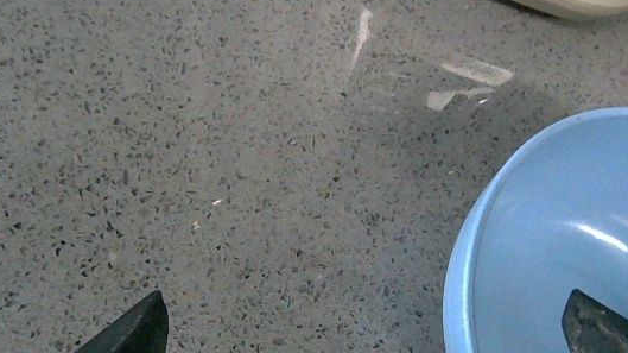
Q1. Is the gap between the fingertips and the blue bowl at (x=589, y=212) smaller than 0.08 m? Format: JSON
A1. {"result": false}

